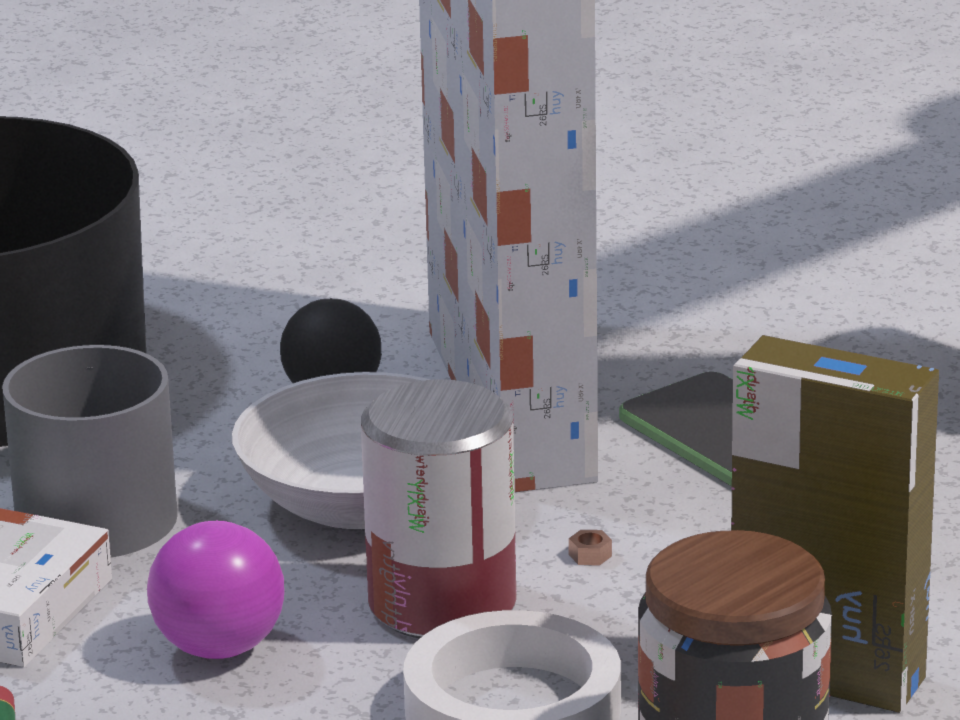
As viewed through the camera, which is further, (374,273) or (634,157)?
(634,157)

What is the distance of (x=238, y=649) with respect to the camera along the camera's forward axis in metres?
1.666

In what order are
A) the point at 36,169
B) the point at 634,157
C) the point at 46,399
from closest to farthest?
the point at 46,399, the point at 36,169, the point at 634,157

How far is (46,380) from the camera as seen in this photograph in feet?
5.940

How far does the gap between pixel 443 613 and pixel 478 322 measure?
211 millimetres

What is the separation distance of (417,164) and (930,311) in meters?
0.379

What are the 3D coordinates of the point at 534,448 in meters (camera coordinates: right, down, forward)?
(0.029, 0.047, 1.819)

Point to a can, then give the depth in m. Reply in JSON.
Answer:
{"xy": [438, 504], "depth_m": 1.658}

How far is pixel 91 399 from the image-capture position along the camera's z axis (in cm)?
182.5

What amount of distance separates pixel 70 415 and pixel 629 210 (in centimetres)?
46.3

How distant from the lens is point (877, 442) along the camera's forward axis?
5.157 ft

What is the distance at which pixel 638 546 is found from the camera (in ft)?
5.825

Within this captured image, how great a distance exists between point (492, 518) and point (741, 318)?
14.95 inches

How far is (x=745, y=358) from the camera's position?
159.5 centimetres

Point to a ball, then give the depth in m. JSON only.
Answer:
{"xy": [329, 341], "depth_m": 1.893}

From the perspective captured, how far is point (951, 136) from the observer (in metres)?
2.242

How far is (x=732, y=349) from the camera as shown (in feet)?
6.477

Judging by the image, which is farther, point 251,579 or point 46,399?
point 46,399

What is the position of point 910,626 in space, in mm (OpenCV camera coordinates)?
(201, 125, 1617)
